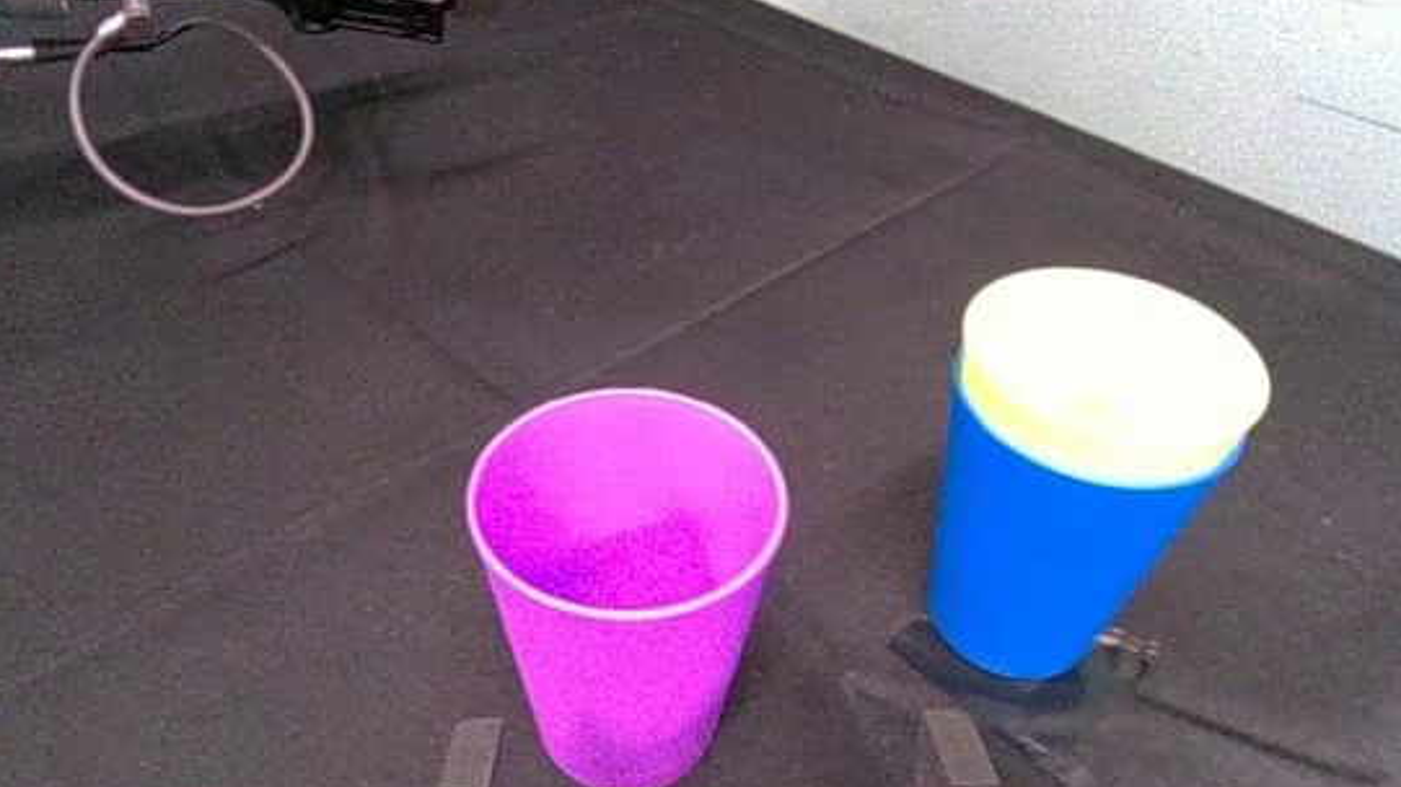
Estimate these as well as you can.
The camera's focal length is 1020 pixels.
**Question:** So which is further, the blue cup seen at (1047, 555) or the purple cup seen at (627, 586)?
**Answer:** The purple cup.

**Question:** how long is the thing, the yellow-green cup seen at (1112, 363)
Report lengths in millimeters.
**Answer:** 102 millimeters.

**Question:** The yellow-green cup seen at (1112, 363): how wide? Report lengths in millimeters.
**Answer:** 57 millimeters.

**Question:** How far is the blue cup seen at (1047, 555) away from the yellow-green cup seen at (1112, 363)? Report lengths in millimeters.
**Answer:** 45 millimeters.

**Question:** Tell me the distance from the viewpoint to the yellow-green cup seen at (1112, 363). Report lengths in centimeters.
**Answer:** 22.2 centimeters.

